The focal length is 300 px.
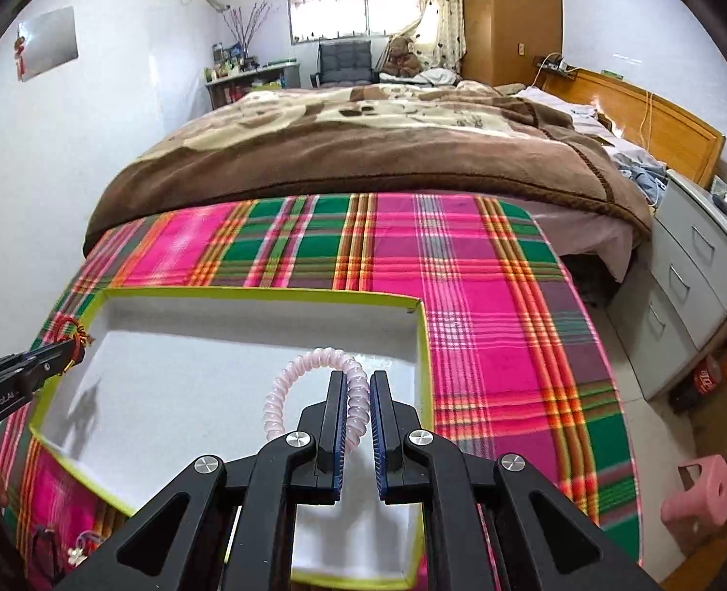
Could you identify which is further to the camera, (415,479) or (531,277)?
(531,277)

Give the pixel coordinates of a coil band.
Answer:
(309, 363)

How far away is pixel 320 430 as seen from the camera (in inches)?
3.19

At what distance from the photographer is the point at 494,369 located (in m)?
0.172

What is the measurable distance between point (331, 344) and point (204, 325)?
0.098 m

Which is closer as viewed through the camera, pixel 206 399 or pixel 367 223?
pixel 206 399

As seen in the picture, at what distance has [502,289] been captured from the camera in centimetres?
21.9

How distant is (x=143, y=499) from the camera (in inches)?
4.28

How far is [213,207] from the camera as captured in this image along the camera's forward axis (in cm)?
33.7

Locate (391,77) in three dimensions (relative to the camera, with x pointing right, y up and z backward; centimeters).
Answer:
(23.4, 175.8, -191.7)

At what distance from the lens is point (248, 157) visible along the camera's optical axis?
2.032 feet

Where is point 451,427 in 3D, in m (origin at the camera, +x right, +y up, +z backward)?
(0.049, -0.073, -0.149)

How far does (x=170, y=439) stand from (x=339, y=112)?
0.962m

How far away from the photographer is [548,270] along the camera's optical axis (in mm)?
234

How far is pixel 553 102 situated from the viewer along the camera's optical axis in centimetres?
109.8

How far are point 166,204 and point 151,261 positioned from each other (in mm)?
418
